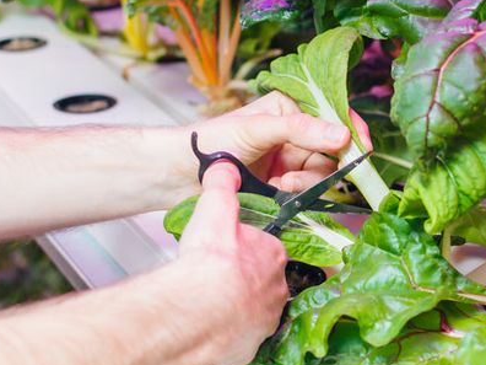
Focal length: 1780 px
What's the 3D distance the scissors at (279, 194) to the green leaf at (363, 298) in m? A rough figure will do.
Around 0.2 metres.

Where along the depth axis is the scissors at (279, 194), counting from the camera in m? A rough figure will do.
Around 1.5 metres.

